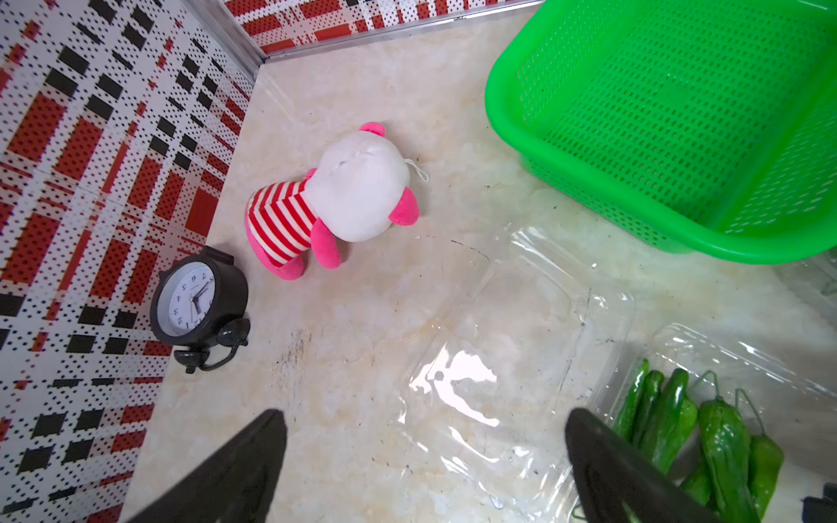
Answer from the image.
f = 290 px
**Question:** How far across, left or right, is the green basket at pixel column 667, row 106 from the jaws?
1. left: 10.5 inches
2. right: 10.5 inches
**Answer:** 2.

**Question:** Which direction and how far sideways to align the fingertips with the pink-and-white plush at pixel column 353, row 197?
1. left: 2.7 inches
2. right: 2.7 inches
**Answer:** 1.

**Question:** How far should I advance the hand so its fingertips are level with the pink-and-white plush at pixel column 353, row 197?
1. 9.1 inches
2. 15.3 inches
**Answer:** 1.

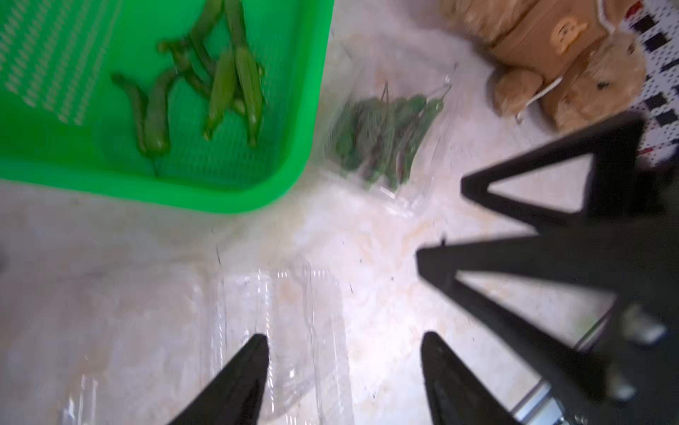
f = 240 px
**Question:** How far across, left or right, is the green basket at pixel column 67, row 41 from the jaws?
1. right: 11.5 inches
2. left: 11.5 inches
**Answer:** 2.

**Question:** Which direction and how far sideways to align the fingertips with the container at pixel column 390, row 62?
1. left: 2.8 inches
2. right: 2.8 inches
**Answer:** 2.

**Question:** How far should I advance the hand so its fingertips are level with the green basket at pixel column 67, row 41?
1. 16.2 inches
2. 9.4 inches
3. 5.5 inches
**Answer:** 2.

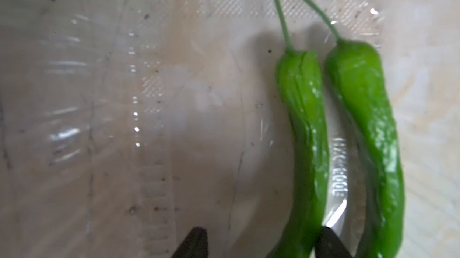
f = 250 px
**Question:** How far across, left or right, is the container at pixel column 94, row 132 from the jaws?
1. left: 2.4 inches
2. right: 2.4 inches
**Answer:** 1.

**Question:** How far should I advance the hand so its fingertips are level with the container at pixel column 94, row 132?
**Answer:** 0.6 inches

